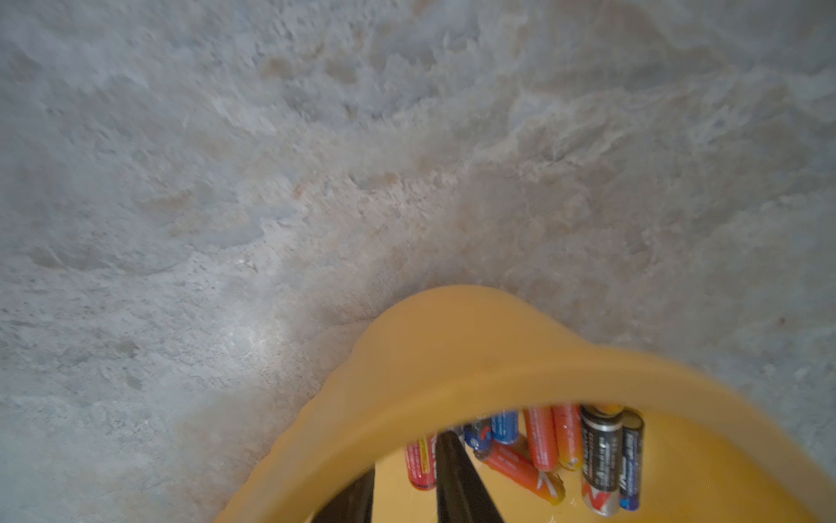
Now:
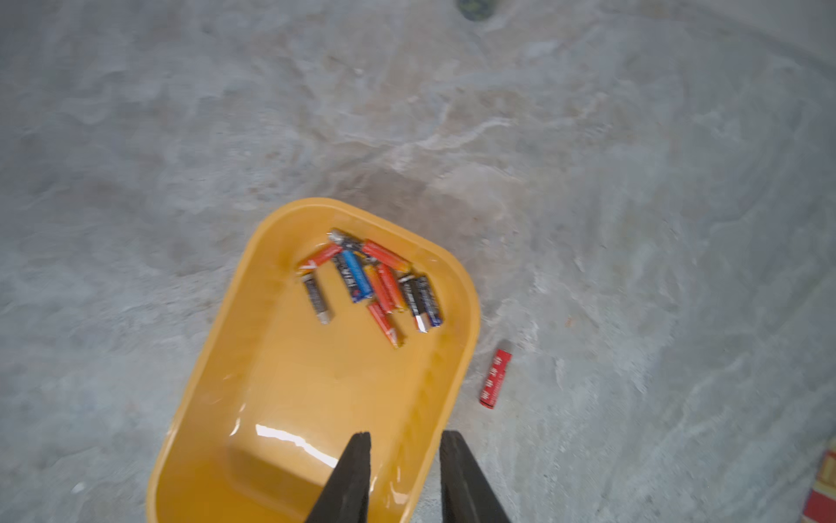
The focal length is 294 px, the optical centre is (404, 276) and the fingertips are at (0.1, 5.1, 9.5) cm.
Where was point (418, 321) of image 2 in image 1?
[600, 499]
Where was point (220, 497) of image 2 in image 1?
out of view
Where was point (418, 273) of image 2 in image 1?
[630, 422]
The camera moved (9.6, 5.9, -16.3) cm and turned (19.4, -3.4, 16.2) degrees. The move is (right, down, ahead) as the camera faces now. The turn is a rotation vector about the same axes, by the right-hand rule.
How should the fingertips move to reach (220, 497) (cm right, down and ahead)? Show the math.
Match in image 1: out of view, so can't triangulate
Estimated depth ≈ 24.5 cm
Right of the camera ≈ -15.4 cm
Down from the camera ≈ 17.1 cm
From the fingertips = (right, down, depth) - fingertips = (-15.4, 17.1, 24.5) - (0.1, 5.1, 9.5) = (-15.5, 12.0, 15.0) cm
Between the fingers? no
